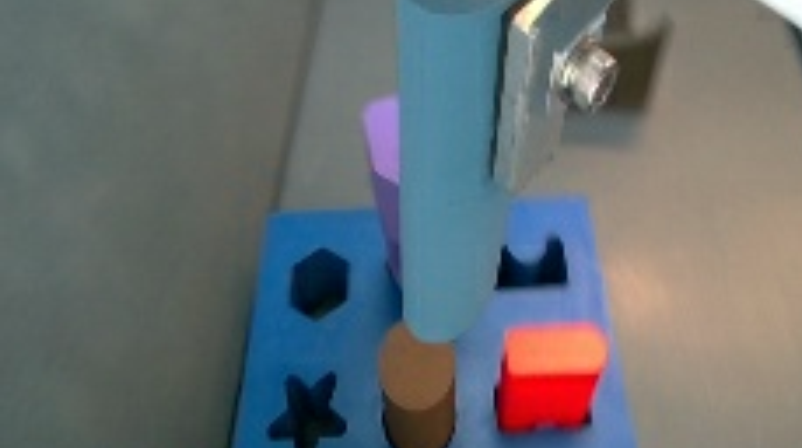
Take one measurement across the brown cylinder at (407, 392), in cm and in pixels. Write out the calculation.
Real size ≈ 3.5 cm
Edges: (383, 392), (453, 392)
Size in pixels = 453 − 383 = 70 px
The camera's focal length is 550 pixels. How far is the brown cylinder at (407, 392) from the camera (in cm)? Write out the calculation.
Depth = focal length × real size / size in pixels = 550 × 3.5 / 70 = 27.5 cm
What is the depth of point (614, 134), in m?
0.492
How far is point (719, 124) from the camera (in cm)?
49.6
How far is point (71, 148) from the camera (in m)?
0.340
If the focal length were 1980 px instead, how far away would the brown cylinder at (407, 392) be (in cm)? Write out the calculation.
Depth = focal length × real size / size in pixels = 1980 × 3.5 / 70 = 99.0 cm
